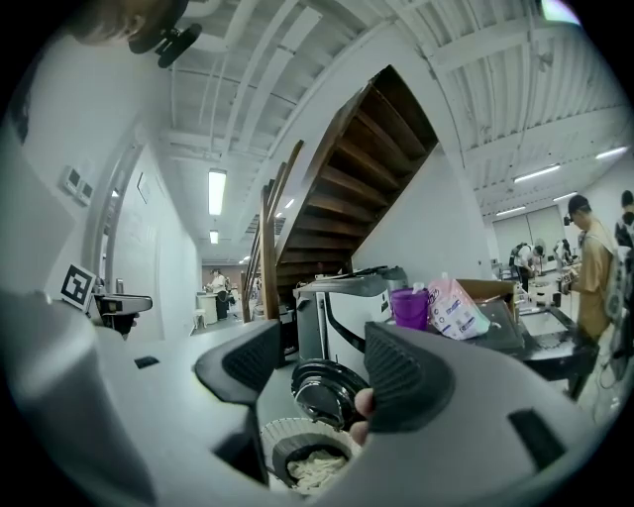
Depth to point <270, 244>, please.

roughly 1.74 m

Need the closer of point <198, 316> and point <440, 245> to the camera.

point <440, 245>

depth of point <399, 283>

roughly 1.41 m

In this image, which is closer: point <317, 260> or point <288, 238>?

point <288, 238>

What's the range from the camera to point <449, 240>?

roughly 1.37 m

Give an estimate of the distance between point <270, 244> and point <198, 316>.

roughly 3.11 m

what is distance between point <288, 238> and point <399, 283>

roughly 1.24 m

